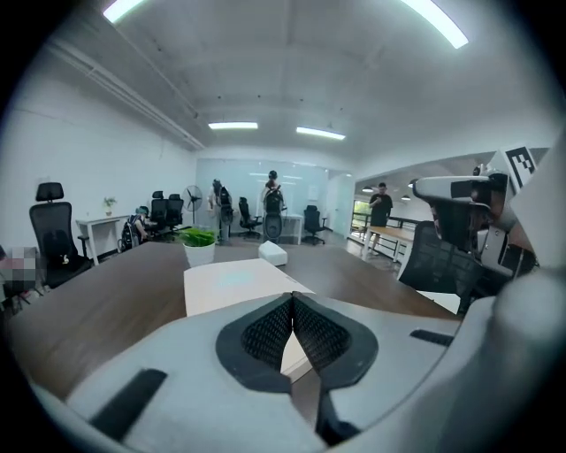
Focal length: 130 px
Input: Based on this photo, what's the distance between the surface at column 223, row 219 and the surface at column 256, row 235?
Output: The distance is about 130.1 centimetres.
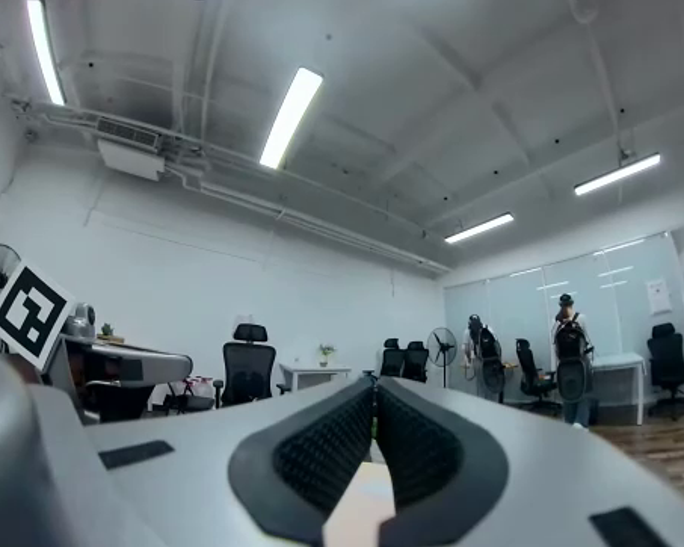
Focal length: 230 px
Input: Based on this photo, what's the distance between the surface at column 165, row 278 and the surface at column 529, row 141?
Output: The distance is about 524.5 centimetres.
